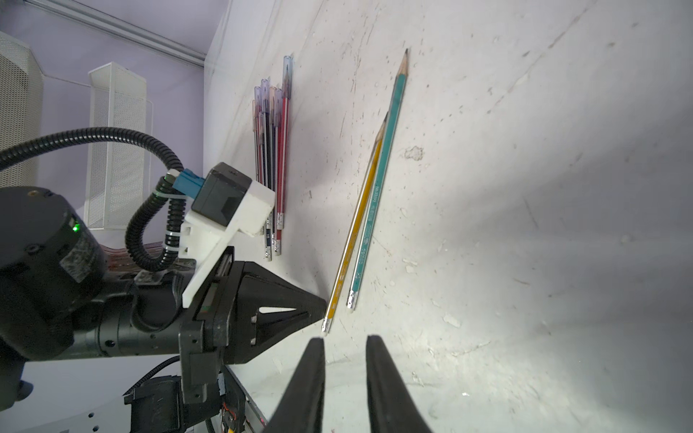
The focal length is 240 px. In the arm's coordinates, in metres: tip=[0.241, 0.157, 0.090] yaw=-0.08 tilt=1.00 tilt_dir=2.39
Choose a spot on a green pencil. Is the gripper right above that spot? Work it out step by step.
Green pencil: pixel (378, 187)
Going straight down, the gripper lands at: (444, 311)
Gap right in the image ≈ -0.045 m
Gap up in the image ≈ 0.075 m
Image right, in the arm's axes = (cos(yaw), sin(yaw)) = (cos(-0.08), sin(-0.08)) = (0.997, -0.080)
Image up, in the arm's axes = (-sin(yaw), cos(yaw)) = (0.080, 0.997)
Move = gap right × image right + gap up × image up = -0.045 × (0.997, -0.080) + 0.075 × (0.080, 0.997) = (-0.039, 0.078) m
New position = tip + move = (0.241, 0.157) + (-0.039, 0.078) = (0.202, 0.235) m
Distance to move = √((-0.039)² + 0.078²) = 0.087 m
Lined up (within 0.02 m)? 0.087 ≥ 0.02, so no
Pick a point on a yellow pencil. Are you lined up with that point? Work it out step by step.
Yellow pencil: pixel (356, 225)
Going straight down, the gripper lands at: (444, 311)
Gap right in the image ≈ -0.072 m
Gap up in the image ≈ 0.049 m
Image right, in the arm's axes = (cos(yaw), sin(yaw)) = (cos(-0.08), sin(-0.08)) = (0.997, -0.080)
Image up, in the arm's axes = (-sin(yaw), cos(yaw)) = (0.080, 0.997)
Move = gap right × image right + gap up × image up = -0.072 × (0.997, -0.080) + 0.049 × (0.080, 0.997) = (-0.068, 0.055) m
New position = tip + move = (0.241, 0.157) + (-0.068, 0.055) = (0.173, 0.212) m
Distance to move = √((-0.068)² + 0.055²) = 0.087 m
Lined up (within 0.02 m)? 0.087 ≥ 0.02, so no
